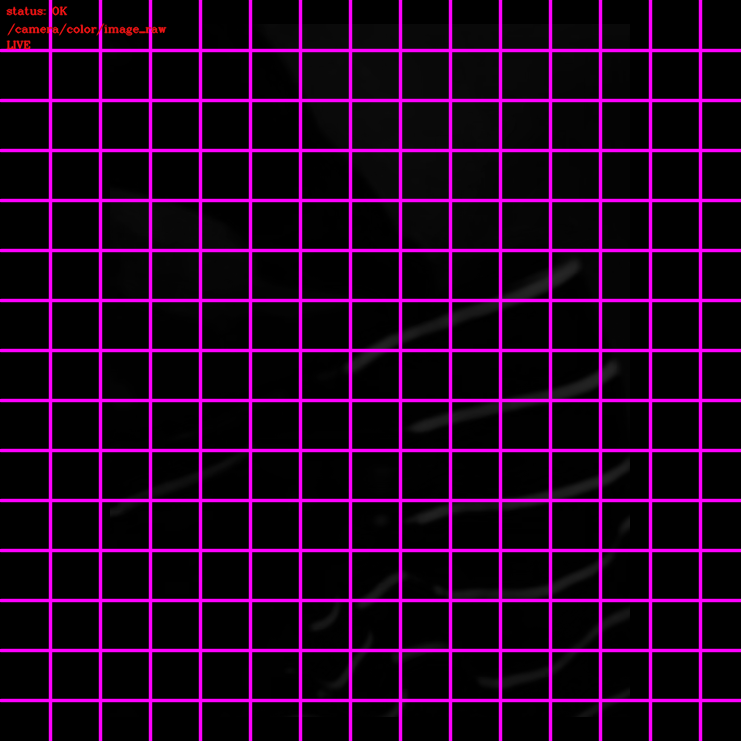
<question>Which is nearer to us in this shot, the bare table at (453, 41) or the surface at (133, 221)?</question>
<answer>the bare table at (453, 41)</answer>
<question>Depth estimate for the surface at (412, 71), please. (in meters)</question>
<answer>0.096 m</answer>
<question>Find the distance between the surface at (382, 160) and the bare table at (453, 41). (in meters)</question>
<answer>0.029 m</answer>
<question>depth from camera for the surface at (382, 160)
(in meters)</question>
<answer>0.103 m</answer>
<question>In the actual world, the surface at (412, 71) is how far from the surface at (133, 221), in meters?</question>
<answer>0.090 m</answer>
